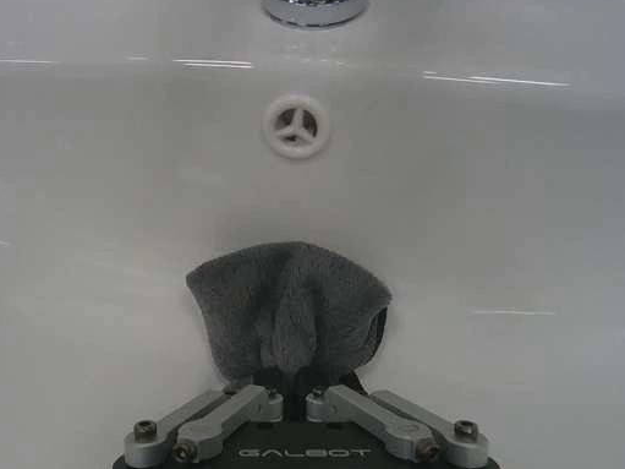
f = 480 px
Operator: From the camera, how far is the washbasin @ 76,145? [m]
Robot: 0.22 metres
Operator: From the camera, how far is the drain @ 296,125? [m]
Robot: 0.20 metres
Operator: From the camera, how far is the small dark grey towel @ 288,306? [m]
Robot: 0.19 metres
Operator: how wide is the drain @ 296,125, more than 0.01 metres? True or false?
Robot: true
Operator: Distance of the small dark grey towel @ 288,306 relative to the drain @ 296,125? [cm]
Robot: 8 centimetres
